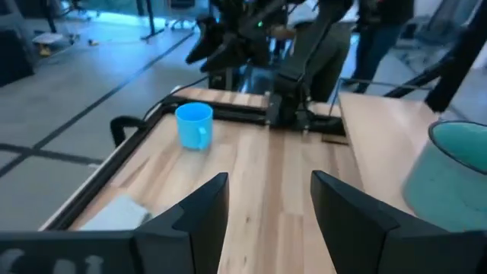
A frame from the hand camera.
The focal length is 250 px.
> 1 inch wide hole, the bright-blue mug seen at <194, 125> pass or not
No
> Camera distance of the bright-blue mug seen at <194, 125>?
Approx. 0.554 meters
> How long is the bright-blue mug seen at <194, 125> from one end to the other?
Approx. 0.116 meters
